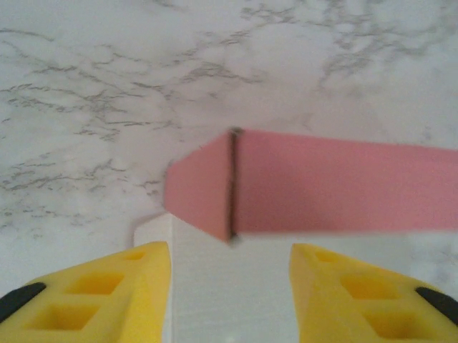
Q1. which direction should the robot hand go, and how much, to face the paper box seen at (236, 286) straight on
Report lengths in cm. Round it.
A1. right: 0 cm, then down: 9 cm

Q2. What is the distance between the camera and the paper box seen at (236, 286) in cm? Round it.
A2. 19 cm

